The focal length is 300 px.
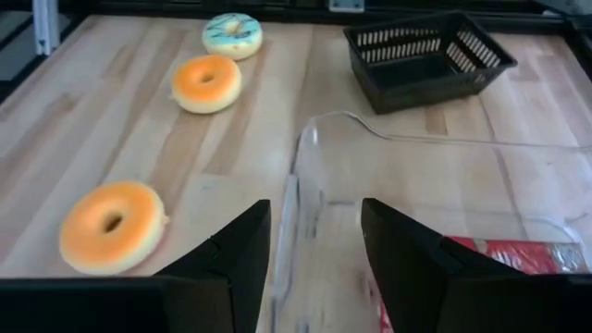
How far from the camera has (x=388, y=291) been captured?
0.279ft

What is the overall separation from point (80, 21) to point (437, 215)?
0.591 meters

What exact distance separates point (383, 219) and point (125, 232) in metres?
0.228

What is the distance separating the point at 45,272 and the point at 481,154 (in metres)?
0.418

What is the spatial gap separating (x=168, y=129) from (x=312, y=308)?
0.798 feet

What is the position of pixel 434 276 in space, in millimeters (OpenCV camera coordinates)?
(29, 23, 62)

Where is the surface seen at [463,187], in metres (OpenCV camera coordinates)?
(0.161, 0.022, 0.286)

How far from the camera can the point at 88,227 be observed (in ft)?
0.808

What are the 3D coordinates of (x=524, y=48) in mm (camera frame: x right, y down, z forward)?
(311, -158, 405)

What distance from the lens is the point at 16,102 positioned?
377 mm

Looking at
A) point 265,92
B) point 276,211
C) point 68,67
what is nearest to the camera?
point 276,211

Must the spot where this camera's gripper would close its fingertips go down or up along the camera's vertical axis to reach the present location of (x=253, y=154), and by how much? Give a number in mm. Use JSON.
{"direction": "up", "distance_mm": 29}

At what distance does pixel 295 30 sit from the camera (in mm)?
448

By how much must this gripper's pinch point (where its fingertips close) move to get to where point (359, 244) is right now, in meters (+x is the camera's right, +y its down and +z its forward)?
(0.044, 0.050, 0.149)

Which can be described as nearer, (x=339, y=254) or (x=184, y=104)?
(x=339, y=254)

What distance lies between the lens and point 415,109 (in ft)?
1.135

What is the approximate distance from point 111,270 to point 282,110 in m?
0.229

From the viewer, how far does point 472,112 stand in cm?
34.1

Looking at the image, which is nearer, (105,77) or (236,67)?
(236,67)

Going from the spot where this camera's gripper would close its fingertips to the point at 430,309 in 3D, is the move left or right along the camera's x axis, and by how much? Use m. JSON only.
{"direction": "right", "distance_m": 0.018}

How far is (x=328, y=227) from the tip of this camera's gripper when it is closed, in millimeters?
165

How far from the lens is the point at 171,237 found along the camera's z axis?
26.8 cm

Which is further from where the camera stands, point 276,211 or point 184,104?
point 184,104

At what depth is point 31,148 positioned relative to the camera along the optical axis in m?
0.332

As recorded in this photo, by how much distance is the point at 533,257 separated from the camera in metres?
0.224

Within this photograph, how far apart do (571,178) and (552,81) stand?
148mm

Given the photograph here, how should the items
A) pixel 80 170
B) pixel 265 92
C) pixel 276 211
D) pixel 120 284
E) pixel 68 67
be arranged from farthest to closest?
1. pixel 68 67
2. pixel 265 92
3. pixel 80 170
4. pixel 276 211
5. pixel 120 284
